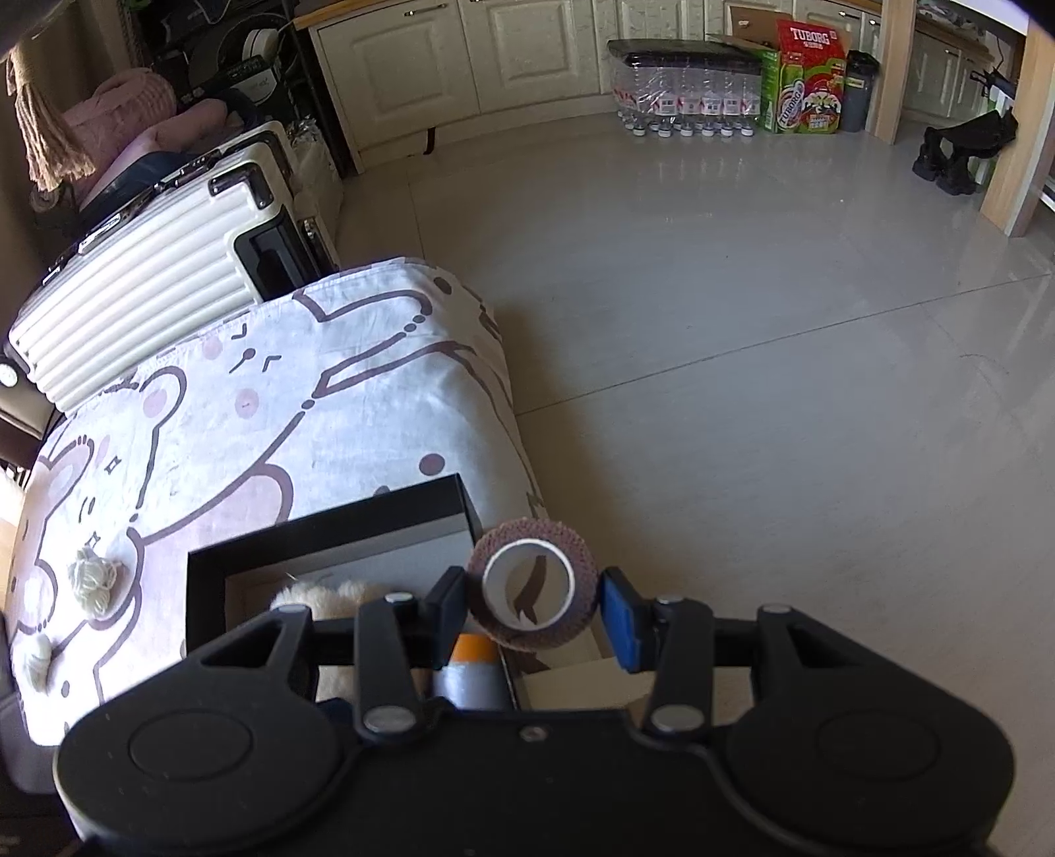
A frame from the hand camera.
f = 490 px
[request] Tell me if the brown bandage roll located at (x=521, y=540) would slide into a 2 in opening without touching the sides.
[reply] Yes
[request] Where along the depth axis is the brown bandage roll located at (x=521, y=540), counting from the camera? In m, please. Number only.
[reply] 0.121
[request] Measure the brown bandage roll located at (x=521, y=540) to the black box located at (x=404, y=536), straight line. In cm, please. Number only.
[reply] 20.2
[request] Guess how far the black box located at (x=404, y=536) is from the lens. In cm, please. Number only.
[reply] 30.3
